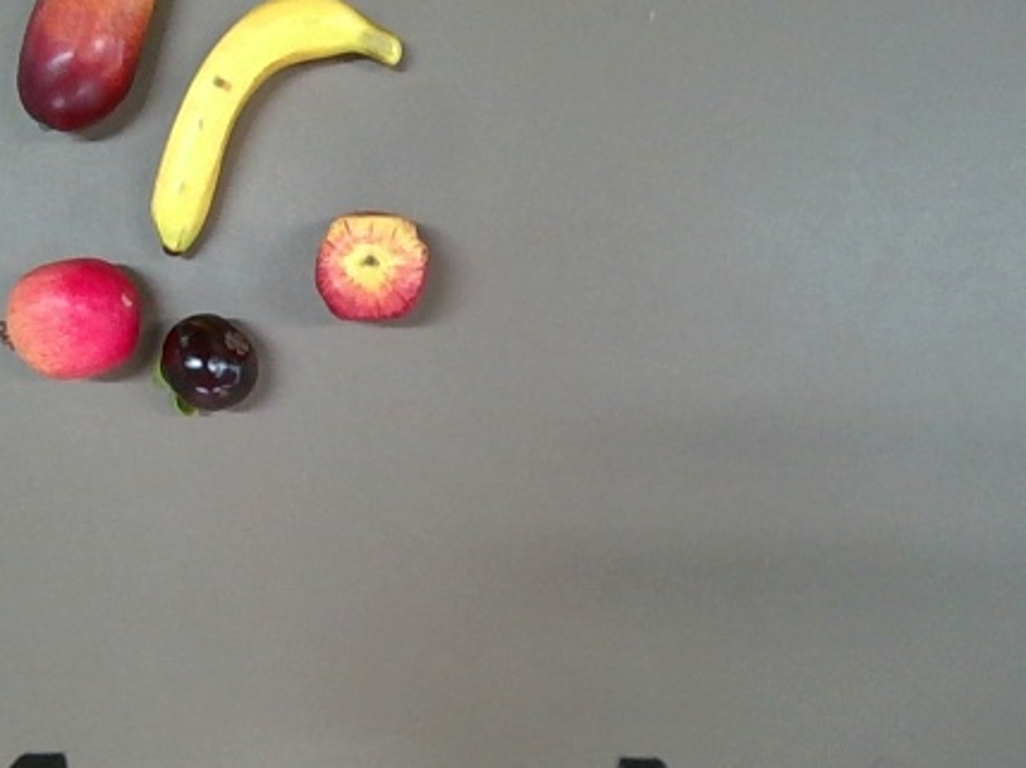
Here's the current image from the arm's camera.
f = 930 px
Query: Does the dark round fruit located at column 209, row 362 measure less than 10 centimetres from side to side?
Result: Yes
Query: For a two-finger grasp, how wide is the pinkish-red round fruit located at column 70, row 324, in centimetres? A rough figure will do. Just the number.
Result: 8
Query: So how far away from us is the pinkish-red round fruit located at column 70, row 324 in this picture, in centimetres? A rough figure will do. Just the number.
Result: 55
